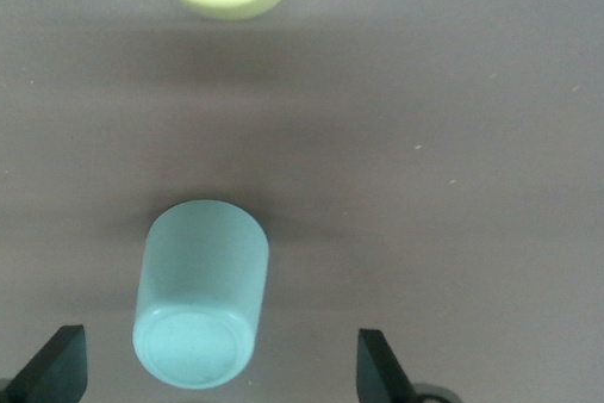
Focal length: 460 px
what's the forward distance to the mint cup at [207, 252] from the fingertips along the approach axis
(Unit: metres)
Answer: approx. 0.072 m
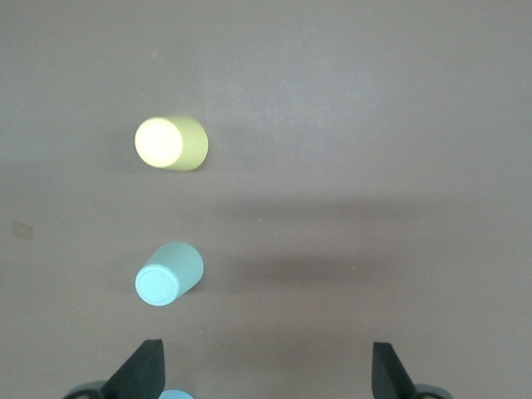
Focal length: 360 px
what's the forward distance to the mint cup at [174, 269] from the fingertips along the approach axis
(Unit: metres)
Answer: approx. 0.286 m
